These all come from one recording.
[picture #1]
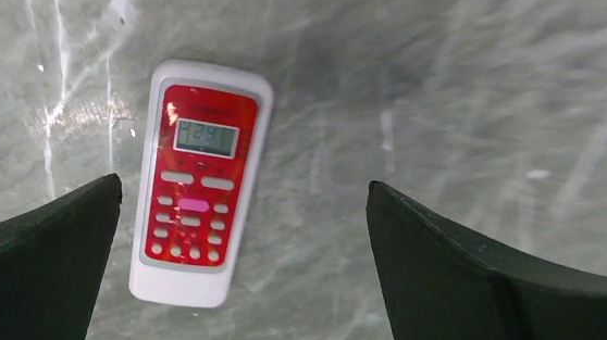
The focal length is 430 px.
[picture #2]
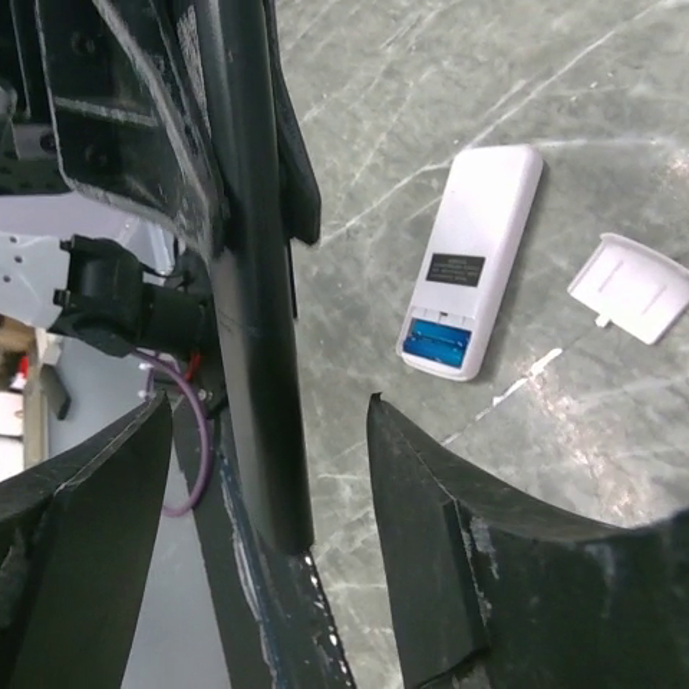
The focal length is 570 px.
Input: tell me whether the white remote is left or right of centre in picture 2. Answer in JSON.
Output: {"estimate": "right"}
